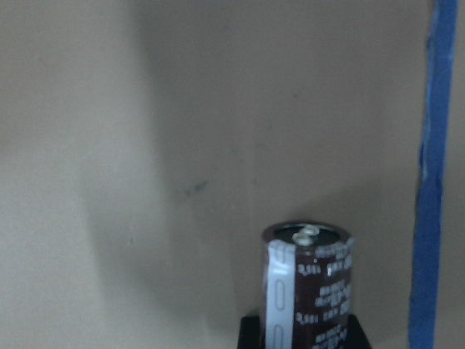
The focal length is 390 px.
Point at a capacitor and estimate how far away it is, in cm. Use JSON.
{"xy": [307, 254], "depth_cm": 12.0}
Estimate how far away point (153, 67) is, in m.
0.125
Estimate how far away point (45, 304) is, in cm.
14.5
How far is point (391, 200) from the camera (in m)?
0.142
